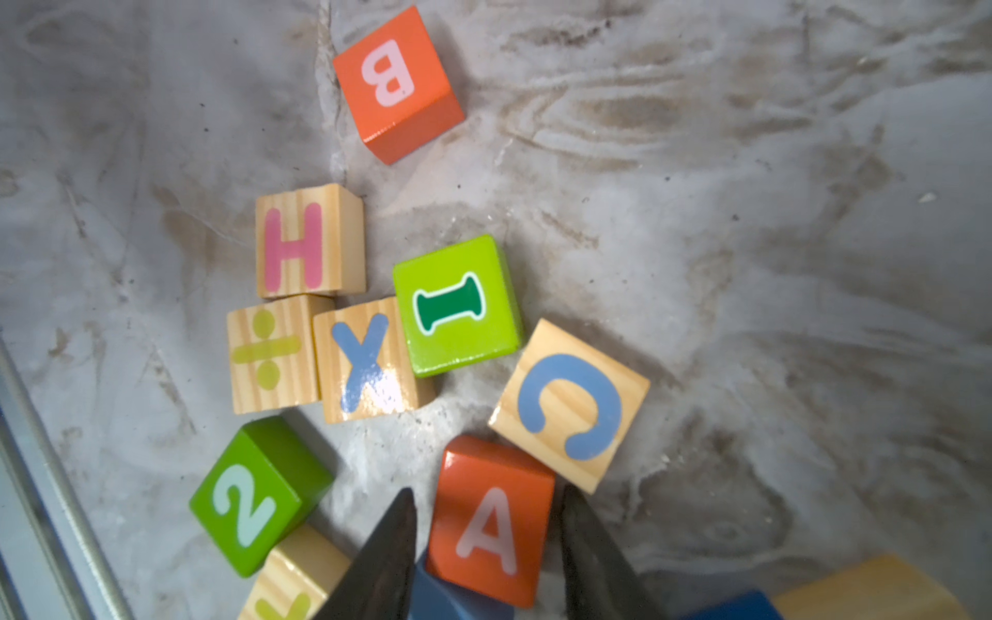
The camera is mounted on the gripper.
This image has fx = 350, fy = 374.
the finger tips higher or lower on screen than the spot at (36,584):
higher
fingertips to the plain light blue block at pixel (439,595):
2.3 centimetres
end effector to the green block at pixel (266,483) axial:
0.5 centimetres
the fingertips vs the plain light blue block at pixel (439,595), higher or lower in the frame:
higher
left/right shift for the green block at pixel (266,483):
6.5 centimetres left
